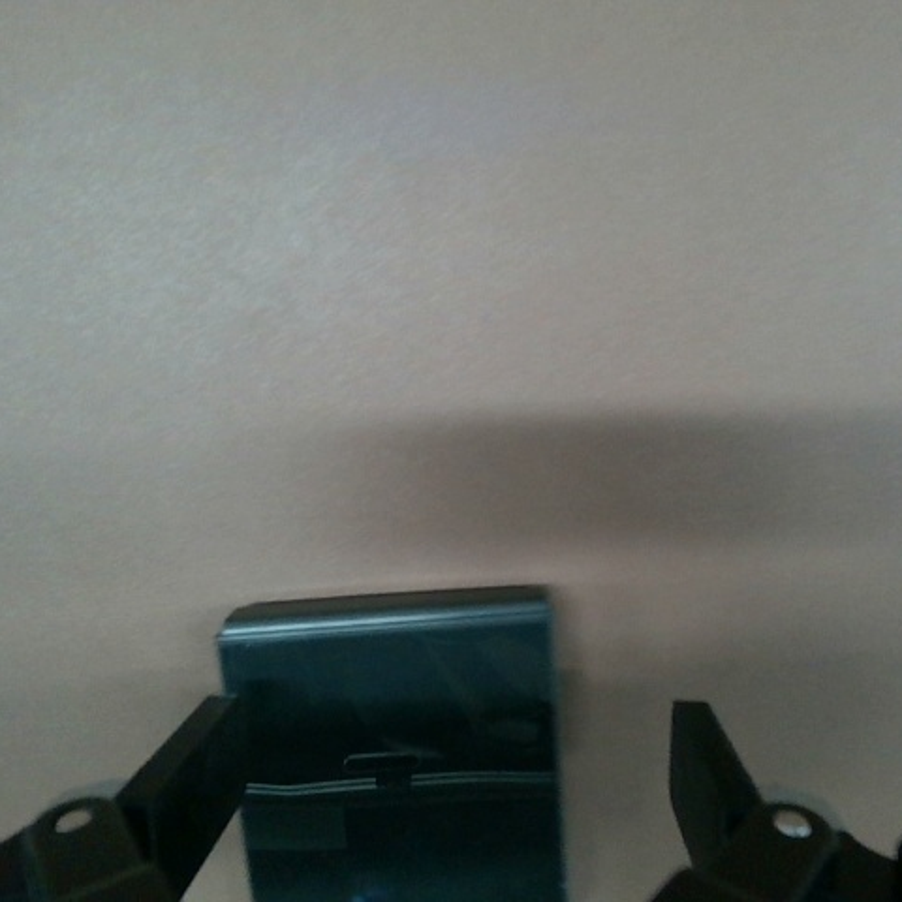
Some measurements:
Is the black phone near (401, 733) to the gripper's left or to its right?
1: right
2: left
2
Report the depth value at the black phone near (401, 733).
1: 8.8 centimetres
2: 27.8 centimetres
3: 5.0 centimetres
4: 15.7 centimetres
4
